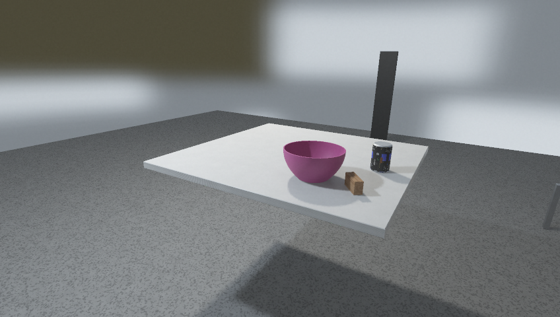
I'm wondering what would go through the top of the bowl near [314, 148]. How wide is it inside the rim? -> approx. 8.6 in
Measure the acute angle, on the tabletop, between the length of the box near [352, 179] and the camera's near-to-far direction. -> approx. 8 deg
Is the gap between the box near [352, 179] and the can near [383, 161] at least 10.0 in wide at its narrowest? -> no
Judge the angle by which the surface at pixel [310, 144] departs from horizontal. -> approx. 83 deg
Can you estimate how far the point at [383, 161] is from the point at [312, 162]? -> approx. 13.5 in
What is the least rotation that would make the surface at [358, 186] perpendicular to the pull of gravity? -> approx. 89 deg
